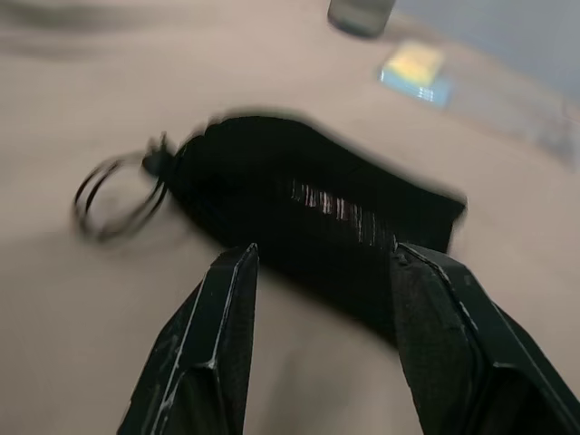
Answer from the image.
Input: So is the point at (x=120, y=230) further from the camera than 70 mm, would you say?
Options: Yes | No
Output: Yes
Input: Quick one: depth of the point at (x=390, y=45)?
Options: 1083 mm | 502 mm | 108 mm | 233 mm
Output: 502 mm
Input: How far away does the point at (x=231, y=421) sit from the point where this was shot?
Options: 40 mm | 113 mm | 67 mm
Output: 67 mm
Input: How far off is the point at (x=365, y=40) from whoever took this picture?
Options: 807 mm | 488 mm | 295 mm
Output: 488 mm
